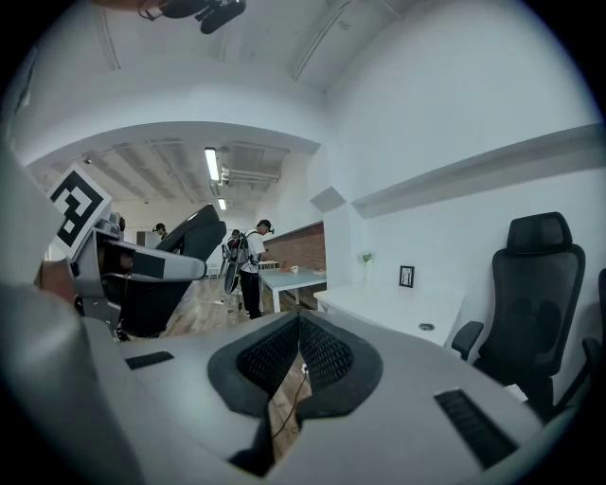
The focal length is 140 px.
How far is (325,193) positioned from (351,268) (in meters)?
0.716

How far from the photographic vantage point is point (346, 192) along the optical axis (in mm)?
1219

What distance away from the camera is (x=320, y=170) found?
51.45 inches

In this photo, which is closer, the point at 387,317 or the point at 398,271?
the point at 387,317

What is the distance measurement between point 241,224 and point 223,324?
3828 mm

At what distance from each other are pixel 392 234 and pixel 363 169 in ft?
1.912

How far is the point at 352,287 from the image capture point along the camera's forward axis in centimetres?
105.3

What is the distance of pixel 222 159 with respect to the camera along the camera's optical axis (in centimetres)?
265.0

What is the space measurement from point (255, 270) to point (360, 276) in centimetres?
142.3

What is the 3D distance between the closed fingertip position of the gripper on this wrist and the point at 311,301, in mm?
2228

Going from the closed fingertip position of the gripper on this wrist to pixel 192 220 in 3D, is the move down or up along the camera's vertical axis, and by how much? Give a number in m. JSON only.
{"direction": "up", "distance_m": 0.078}

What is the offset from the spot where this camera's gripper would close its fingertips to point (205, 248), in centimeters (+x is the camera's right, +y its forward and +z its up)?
(-11.9, 5.9, 4.2)

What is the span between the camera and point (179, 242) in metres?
0.139

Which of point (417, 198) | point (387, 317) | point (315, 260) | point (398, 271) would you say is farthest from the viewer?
point (315, 260)

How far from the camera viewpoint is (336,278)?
1.362 metres

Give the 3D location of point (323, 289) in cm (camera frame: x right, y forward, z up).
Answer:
(28.3, 187.0, -67.2)

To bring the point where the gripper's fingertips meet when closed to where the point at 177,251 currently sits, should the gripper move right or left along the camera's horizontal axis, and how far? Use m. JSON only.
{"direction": "left", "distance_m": 0.143}

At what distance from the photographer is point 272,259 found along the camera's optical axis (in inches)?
163.21

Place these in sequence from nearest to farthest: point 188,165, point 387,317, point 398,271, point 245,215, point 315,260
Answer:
point 387,317 → point 398,271 → point 315,260 → point 188,165 → point 245,215

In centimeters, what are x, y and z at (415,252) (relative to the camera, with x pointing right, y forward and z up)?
(79.3, 85.4, -8.8)

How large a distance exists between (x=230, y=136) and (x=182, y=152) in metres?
2.486

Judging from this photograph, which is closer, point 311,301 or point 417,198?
point 417,198

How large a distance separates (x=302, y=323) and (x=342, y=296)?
2.926 ft

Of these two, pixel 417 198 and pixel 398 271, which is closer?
pixel 417 198

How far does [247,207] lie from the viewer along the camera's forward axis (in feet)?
16.728

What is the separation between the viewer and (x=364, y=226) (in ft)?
4.160

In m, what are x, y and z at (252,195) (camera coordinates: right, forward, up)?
(-1.644, 4.442, 1.454)
